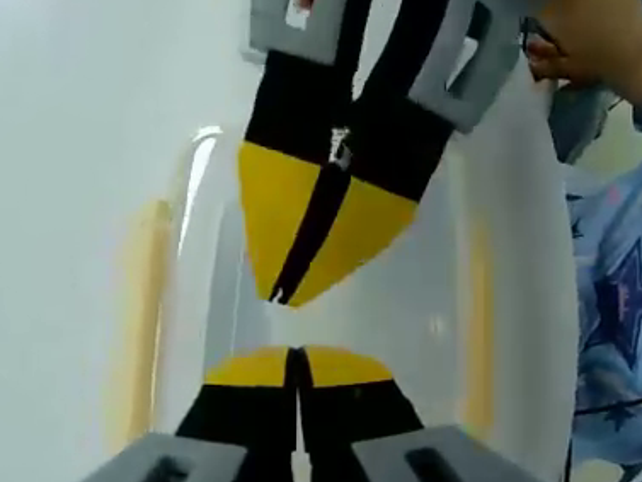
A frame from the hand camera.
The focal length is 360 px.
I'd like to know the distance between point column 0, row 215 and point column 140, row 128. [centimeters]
My estimate is 15.2 cm.
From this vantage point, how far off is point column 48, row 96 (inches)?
About 9.6 in.
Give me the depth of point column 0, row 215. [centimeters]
Around 21.2 cm.
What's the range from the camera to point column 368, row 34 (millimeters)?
Maybe 270 mm.
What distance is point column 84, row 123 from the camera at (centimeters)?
Close to 23.8 cm.
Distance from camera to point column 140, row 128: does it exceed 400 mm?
Nope.
